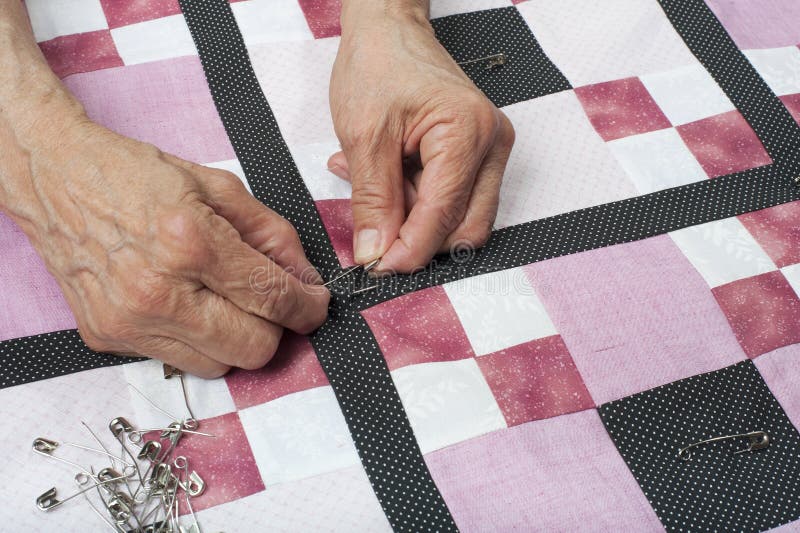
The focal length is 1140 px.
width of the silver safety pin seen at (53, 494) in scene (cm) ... 0.8
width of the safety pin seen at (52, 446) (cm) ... 0.9
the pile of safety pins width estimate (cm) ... 7.8
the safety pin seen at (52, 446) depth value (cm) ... 47.6
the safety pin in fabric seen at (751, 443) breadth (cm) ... 0.9
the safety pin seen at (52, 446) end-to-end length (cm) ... 4.2
